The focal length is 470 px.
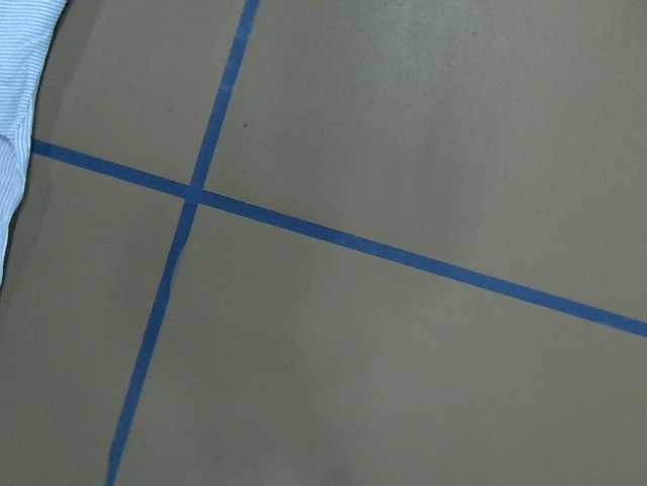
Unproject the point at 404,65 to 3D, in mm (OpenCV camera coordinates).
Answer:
(57, -124, 330)

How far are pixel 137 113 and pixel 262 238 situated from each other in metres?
0.124

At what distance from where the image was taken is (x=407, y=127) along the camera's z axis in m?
0.331

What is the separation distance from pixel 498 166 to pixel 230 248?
19.9 centimetres

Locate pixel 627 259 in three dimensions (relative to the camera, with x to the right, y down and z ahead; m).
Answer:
(0.216, 0.013, 0.333)

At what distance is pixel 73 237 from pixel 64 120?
0.270ft

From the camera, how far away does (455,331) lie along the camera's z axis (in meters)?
0.333

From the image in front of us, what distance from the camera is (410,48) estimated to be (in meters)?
0.330

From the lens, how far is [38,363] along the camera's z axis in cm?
33.1

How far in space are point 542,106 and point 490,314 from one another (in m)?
0.152

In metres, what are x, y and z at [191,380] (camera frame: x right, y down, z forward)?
(-0.095, 0.098, 0.332)

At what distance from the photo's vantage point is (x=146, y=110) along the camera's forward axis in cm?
32.9

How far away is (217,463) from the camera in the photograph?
0.332 meters

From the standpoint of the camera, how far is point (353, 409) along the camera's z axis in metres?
0.333

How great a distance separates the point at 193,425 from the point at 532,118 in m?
0.324

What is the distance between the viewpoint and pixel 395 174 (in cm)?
33.1

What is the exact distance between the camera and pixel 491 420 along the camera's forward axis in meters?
0.334

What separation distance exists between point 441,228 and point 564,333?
0.381 ft
